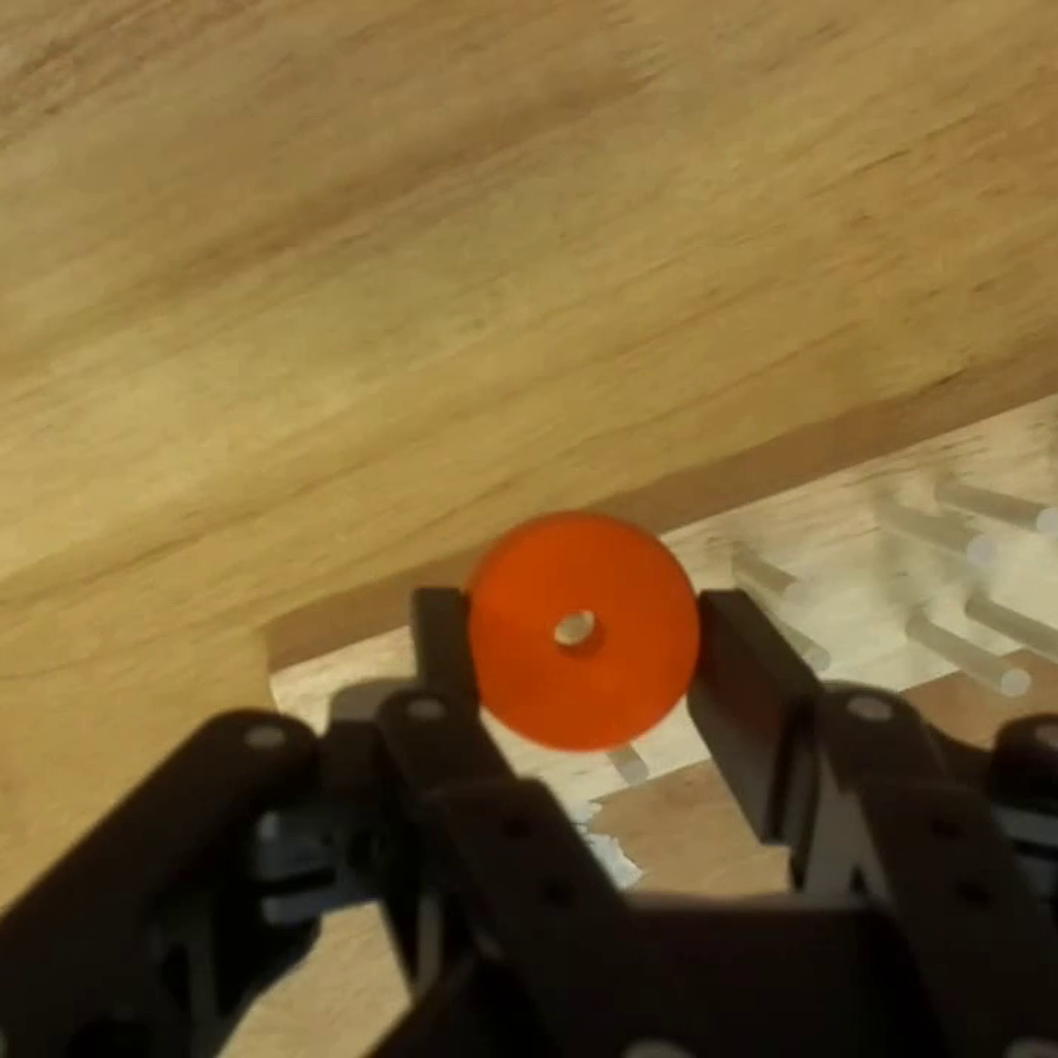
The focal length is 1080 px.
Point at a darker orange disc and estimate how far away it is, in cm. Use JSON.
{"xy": [578, 688], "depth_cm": 16.8}
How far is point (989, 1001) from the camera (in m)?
0.07
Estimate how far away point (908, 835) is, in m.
0.10
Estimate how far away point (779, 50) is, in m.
0.23
